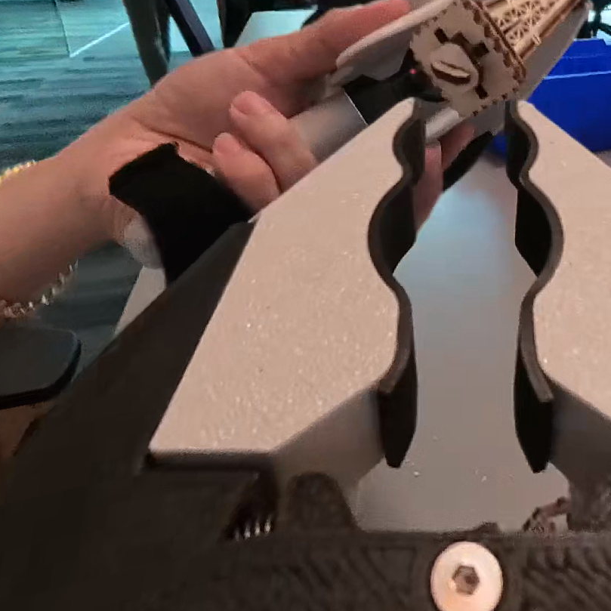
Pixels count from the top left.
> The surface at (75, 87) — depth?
roughly 433.7 centimetres
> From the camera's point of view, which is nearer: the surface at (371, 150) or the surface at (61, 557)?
the surface at (61, 557)
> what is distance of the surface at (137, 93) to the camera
roughly 413.1 centimetres
